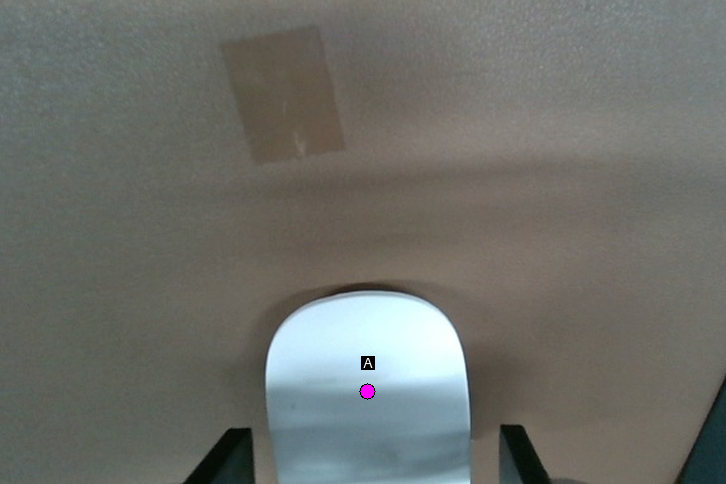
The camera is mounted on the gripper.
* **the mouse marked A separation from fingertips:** 31 millimetres
